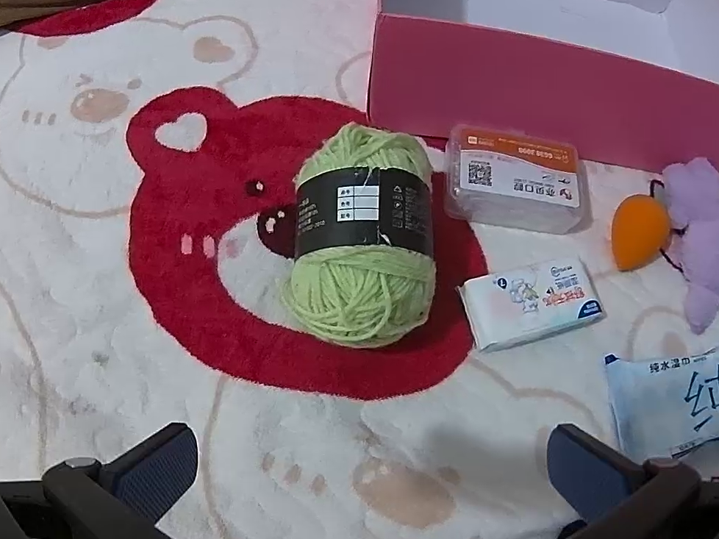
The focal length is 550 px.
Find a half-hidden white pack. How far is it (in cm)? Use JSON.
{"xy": [529, 303], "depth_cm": 31.0}
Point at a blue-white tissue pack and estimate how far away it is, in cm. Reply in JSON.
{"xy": [673, 406], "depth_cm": 28.5}
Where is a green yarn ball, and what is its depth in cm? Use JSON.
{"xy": [358, 296], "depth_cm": 26.1}
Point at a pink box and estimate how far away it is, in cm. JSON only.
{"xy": [537, 11], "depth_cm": 41.6}
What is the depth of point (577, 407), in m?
0.304
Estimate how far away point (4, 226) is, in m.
0.328
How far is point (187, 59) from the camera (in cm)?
38.1
